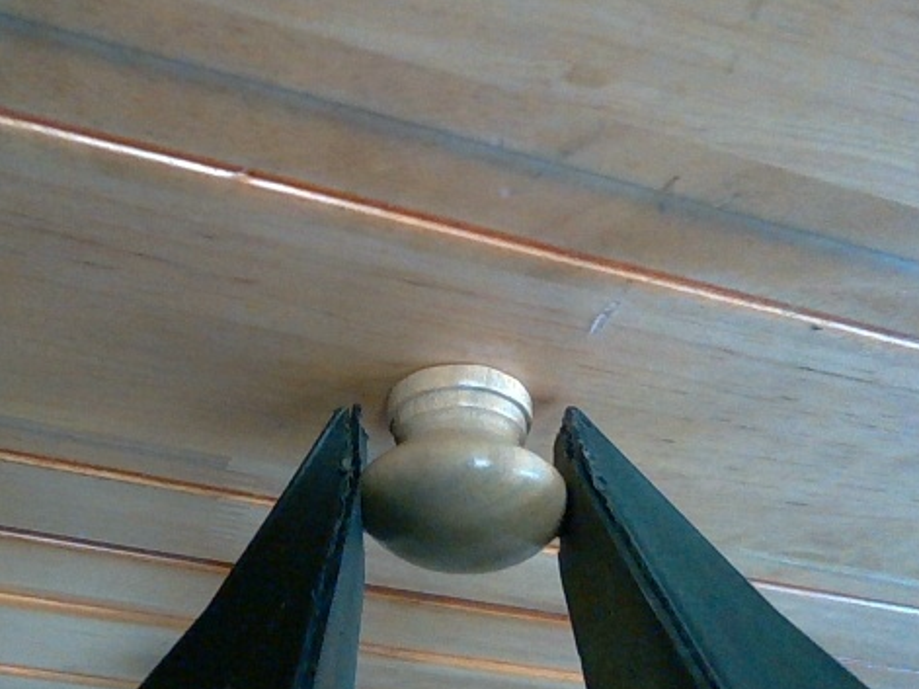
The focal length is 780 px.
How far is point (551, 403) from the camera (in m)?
0.10
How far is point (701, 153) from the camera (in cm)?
6.9
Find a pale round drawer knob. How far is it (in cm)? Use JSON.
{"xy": [457, 500], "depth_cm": 8.5}
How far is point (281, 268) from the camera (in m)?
0.08
